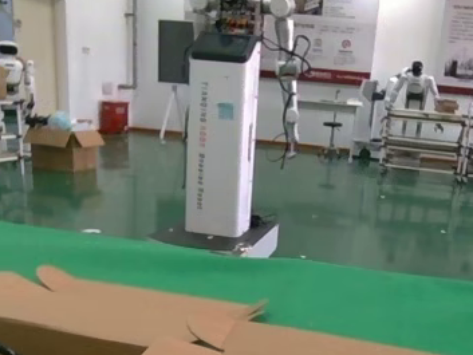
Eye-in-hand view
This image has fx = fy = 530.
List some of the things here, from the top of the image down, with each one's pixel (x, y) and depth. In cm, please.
white humanoid robot: [417, 85]; 627.5 cm
red box: [114, 115]; 681.4 cm
brown cardboard box: [52, 149]; 503.8 cm

